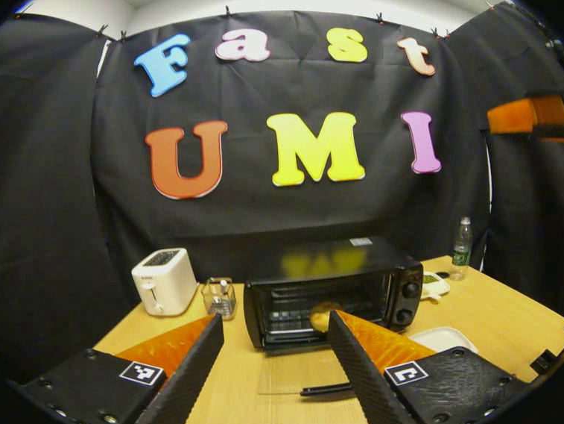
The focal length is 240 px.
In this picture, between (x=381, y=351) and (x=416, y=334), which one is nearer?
(x=381, y=351)

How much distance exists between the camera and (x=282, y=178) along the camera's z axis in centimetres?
75.7

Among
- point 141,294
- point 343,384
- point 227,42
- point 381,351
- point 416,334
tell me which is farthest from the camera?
point 227,42

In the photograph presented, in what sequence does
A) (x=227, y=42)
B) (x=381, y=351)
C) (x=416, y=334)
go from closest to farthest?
(x=381, y=351)
(x=416, y=334)
(x=227, y=42)

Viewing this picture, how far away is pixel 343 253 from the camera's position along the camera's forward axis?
0.463 meters

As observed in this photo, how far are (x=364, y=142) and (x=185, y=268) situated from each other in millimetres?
742

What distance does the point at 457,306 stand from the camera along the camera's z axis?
0.421 m

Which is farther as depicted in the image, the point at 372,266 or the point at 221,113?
the point at 221,113

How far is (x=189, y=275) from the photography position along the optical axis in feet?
2.054

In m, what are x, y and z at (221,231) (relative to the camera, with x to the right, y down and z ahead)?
(-0.195, 0.070, 0.750)

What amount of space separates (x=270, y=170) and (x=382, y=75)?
25.41 inches

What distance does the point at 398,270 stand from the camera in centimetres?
35.6

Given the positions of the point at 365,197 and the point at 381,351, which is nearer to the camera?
the point at 381,351

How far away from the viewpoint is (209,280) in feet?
1.890

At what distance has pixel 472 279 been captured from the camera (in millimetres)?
514

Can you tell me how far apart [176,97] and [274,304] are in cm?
81.6

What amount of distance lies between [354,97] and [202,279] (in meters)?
0.923

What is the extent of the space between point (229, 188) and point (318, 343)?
22.30 inches

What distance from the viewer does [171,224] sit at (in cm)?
73.6

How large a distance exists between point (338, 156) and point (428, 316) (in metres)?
0.614

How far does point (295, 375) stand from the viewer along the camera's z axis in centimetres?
32.4

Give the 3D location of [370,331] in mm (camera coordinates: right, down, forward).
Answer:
(50, 75, 111)

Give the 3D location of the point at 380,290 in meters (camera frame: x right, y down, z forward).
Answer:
(0.192, 0.174, 0.414)
